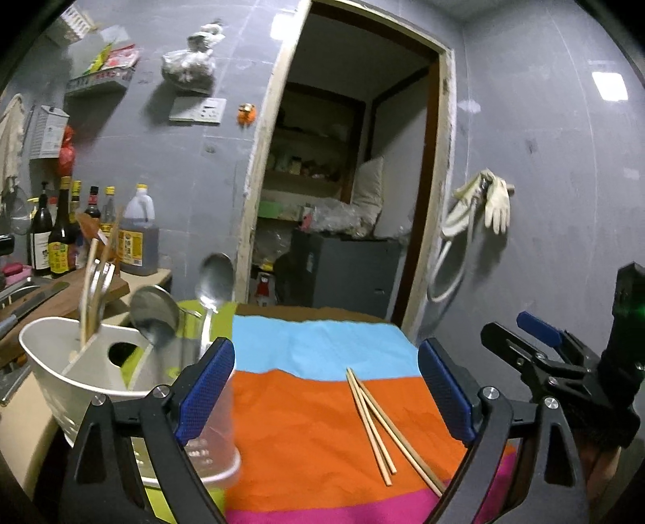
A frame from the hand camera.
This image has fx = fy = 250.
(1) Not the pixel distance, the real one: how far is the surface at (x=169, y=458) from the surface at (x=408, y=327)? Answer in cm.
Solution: The distance is about 109.6 centimetres.
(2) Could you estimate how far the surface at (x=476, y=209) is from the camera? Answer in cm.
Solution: Roughly 78.3 centimetres.
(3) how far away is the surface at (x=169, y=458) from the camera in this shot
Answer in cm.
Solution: Roughly 4.0 centimetres from the viewpoint.
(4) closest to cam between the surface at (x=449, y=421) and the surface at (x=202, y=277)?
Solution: That would be the surface at (x=449, y=421).
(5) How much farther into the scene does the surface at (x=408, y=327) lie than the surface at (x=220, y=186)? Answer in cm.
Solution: By about 37.5 centimetres.
